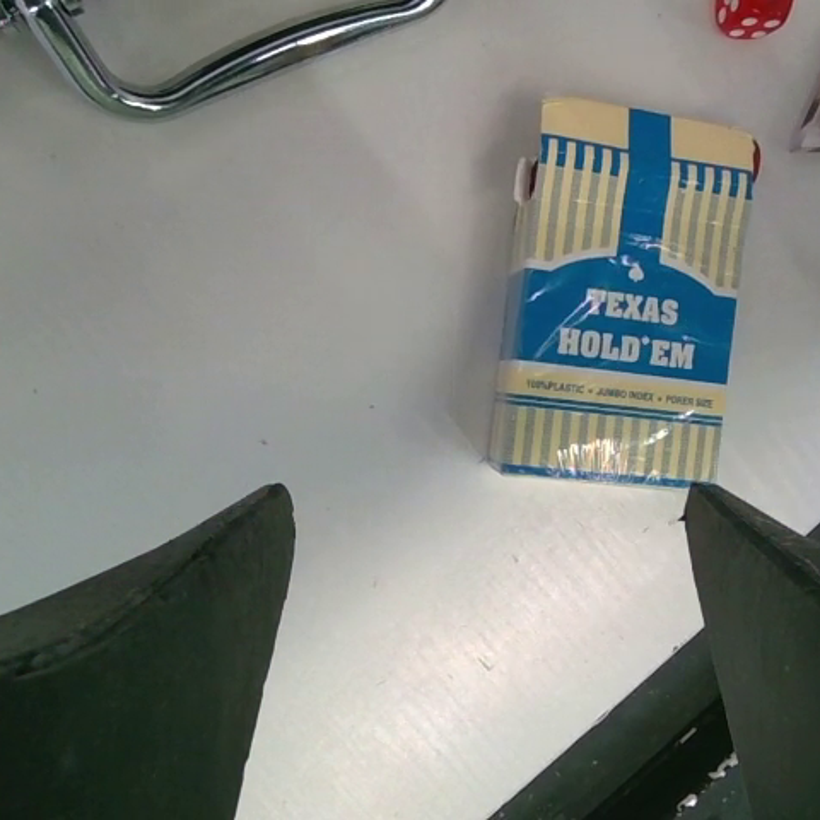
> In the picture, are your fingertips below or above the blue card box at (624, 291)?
below
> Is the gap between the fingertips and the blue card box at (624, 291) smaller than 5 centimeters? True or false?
false
